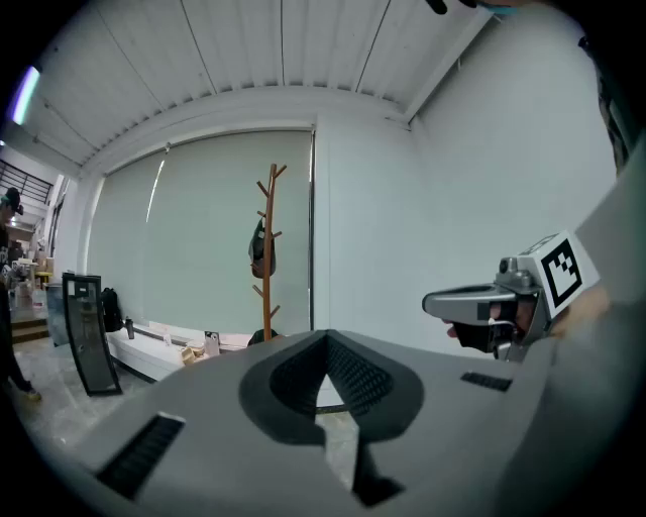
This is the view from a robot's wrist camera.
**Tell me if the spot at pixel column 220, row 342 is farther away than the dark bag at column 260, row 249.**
yes

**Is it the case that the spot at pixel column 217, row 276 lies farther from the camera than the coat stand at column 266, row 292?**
yes

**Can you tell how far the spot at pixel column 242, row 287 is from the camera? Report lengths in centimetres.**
Relative to the camera, the spot at pixel column 242, row 287 sits at a depth of 110.5 centimetres.

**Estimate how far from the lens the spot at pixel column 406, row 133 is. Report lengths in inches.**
The estimated depth of the spot at pixel column 406, row 133 from the camera is 49.2 inches.

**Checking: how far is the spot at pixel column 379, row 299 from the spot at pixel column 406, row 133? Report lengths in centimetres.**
A straight line from the spot at pixel column 379, row 299 to the spot at pixel column 406, row 133 would be 172.4 centimetres long.

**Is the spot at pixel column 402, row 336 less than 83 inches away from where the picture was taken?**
yes

